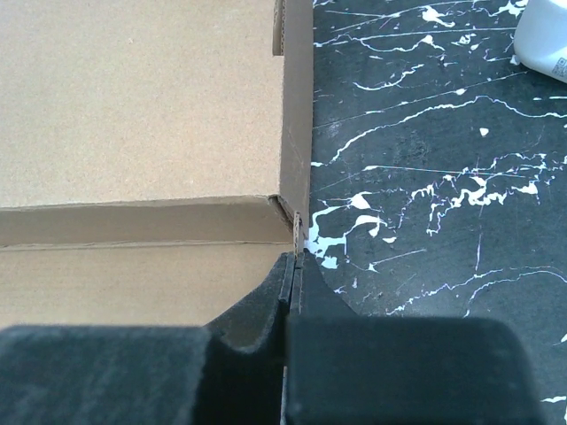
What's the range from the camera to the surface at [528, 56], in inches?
7.1 inches

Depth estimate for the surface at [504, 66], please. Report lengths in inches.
7.8 inches

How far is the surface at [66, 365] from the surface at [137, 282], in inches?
6.8 inches

